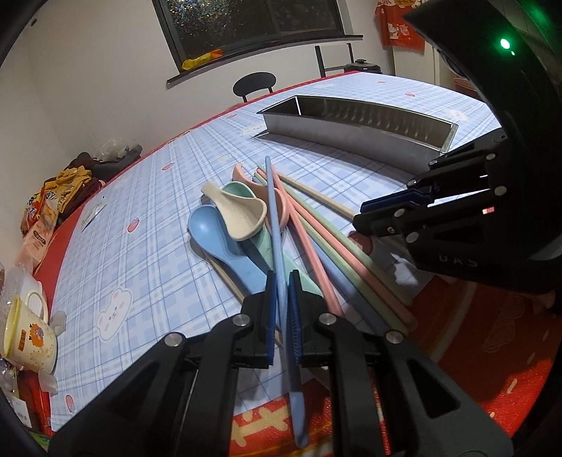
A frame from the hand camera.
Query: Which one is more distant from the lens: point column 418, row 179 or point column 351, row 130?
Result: point column 351, row 130
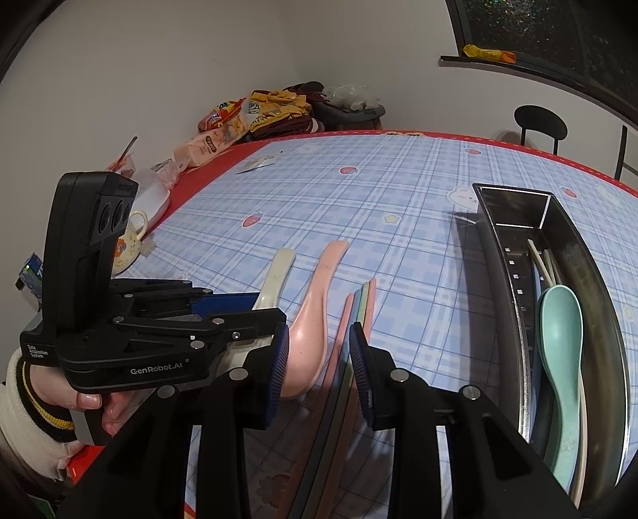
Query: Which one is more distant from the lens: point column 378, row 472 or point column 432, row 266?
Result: point column 432, row 266
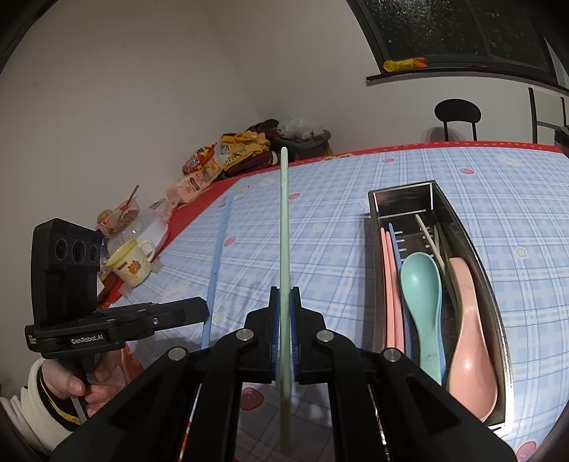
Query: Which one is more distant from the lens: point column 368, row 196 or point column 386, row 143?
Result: point column 386, row 143
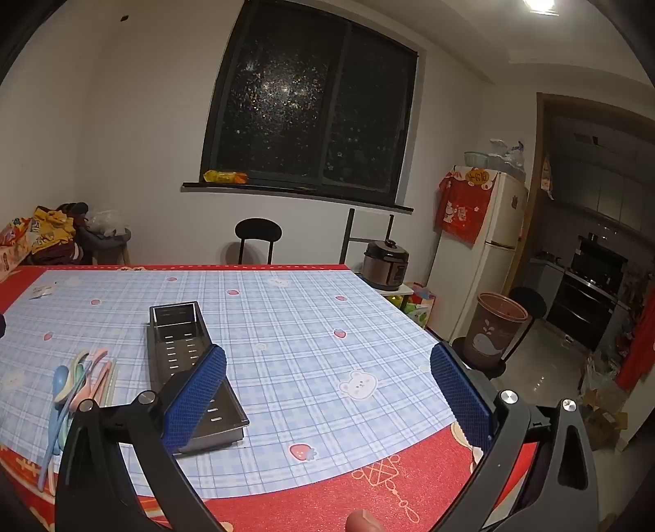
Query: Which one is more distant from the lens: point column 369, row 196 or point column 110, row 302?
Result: point column 369, row 196
